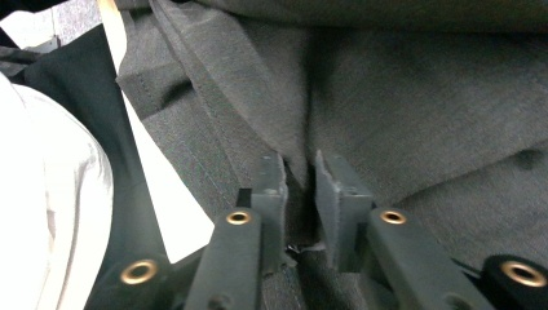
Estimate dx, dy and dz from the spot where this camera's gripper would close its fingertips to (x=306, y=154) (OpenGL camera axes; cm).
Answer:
(0.5, 0.7, -0.4)

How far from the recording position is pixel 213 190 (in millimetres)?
119

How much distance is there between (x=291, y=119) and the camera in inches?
4.67

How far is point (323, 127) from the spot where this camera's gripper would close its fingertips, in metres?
0.03

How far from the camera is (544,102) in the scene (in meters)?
0.10

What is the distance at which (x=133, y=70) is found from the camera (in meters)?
0.16

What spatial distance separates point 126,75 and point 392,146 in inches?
5.59

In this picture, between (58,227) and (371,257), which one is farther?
(58,227)

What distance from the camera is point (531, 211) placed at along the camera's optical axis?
93mm

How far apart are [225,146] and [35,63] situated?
1.050 ft

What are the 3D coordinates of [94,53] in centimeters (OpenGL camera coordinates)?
(-18.6, 10.5, -29.0)

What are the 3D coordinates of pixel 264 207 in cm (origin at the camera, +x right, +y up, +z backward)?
(-0.2, -1.4, -7.6)

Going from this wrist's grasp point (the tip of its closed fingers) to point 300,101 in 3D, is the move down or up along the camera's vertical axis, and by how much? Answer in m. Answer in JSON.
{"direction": "up", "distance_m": 0.030}

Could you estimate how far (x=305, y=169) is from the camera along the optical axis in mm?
111

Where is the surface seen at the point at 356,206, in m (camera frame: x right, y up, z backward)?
(0.022, -0.014, -0.074)

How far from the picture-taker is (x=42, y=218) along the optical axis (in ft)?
0.54

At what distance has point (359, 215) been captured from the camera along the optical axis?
7.5cm

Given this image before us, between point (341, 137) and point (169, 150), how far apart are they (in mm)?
79

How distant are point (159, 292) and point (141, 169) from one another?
194mm

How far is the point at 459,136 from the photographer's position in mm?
98

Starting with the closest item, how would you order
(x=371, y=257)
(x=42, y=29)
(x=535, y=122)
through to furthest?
(x=371, y=257) < (x=535, y=122) < (x=42, y=29)

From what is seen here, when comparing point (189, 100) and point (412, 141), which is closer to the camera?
point (412, 141)

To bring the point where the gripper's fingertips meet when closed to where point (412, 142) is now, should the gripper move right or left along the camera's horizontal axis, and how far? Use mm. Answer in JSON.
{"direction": "right", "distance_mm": 43}

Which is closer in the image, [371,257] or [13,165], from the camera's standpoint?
[371,257]

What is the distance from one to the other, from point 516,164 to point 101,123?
290 millimetres

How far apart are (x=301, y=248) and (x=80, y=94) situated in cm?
27.6

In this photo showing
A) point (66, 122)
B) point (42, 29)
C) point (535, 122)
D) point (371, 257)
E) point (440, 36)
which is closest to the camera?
point (371, 257)
